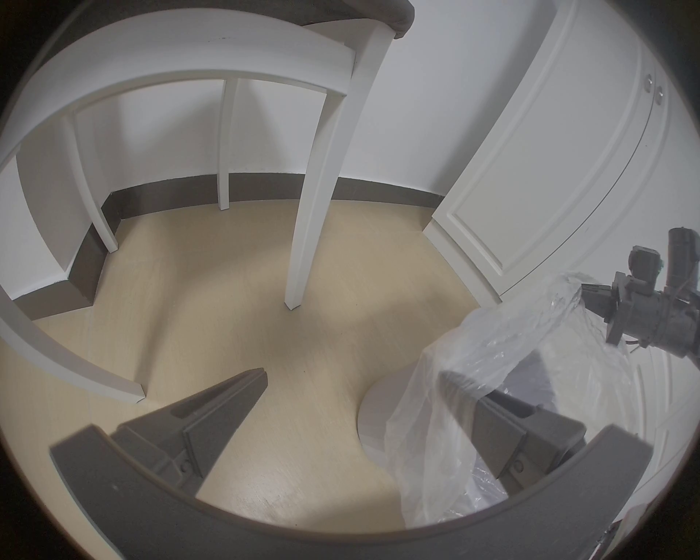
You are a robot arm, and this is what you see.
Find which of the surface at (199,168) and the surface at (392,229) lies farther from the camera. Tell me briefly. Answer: I think the surface at (392,229).
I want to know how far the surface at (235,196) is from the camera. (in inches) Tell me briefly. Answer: 19.0 inches or so.
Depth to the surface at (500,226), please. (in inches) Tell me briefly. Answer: The depth is 19.4 inches.
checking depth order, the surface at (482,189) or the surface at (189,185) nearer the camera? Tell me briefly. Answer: That would be the surface at (189,185).
